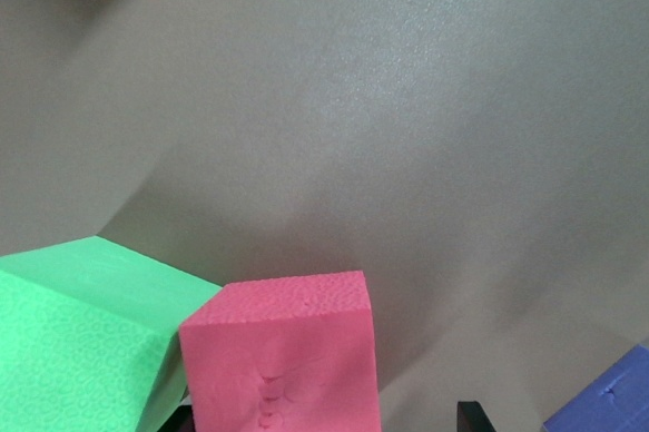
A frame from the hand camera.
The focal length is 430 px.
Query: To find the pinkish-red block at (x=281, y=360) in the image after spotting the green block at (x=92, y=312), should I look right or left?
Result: right
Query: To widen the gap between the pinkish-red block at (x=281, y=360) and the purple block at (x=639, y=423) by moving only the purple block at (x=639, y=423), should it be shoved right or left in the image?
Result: right
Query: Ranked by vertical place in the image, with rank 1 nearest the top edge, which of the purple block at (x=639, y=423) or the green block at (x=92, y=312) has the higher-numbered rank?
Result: the purple block
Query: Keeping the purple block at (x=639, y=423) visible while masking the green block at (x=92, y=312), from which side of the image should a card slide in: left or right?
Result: left
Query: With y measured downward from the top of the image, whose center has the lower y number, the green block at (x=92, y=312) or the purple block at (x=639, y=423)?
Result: the green block
